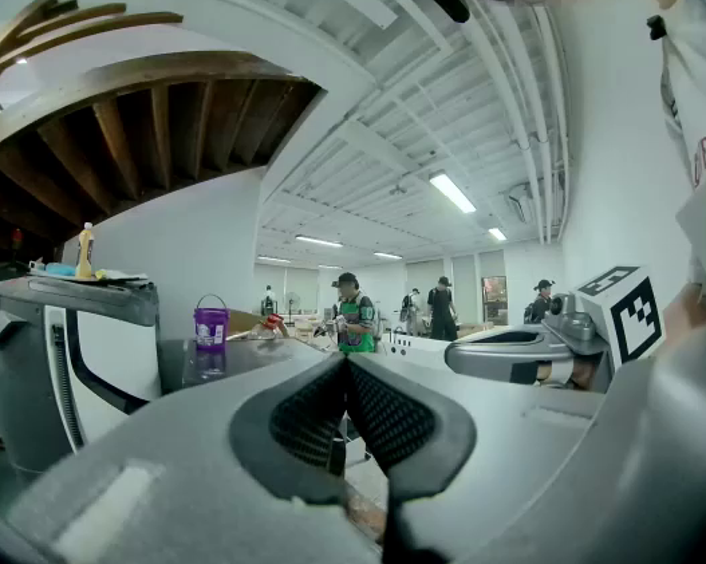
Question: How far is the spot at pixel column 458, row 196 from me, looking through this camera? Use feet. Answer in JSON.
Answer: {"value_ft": 6.9}

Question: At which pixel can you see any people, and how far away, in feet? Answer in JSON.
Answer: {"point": [350, 312], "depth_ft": 6.8}

